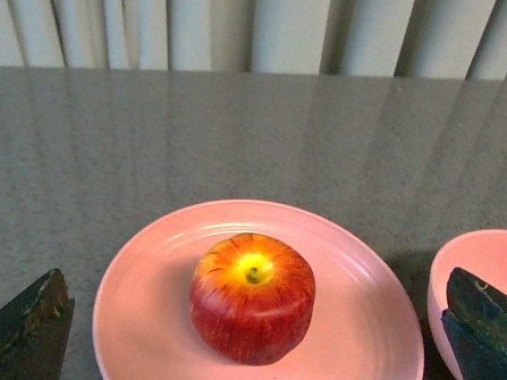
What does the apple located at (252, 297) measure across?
6.6 cm
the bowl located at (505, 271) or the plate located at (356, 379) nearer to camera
The plate
